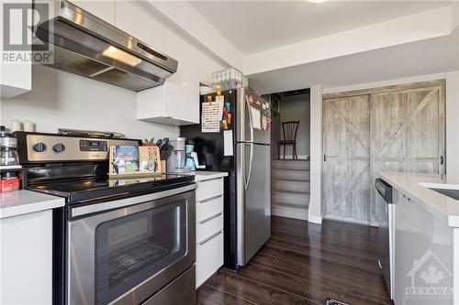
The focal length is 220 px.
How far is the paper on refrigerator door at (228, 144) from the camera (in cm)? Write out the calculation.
Edges: (228, 130), (228, 156)
Real span ≈ 24.2 cm
Apparent span = 156 - 130 = 26 px
Depth = focal length · real span / apparent span = 220 · 24.2 / 26 = 204.8 cm
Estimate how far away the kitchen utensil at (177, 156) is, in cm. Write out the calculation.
Edges: (177, 137), (175, 171)
Real span ≈ 30.3 cm
Apparent span = √((177 - 175)² + (171 - 137)²) = 34 px
Depth = focal length · real span / apparent span = 220 · 30.3 / 34 = 196.1 cm
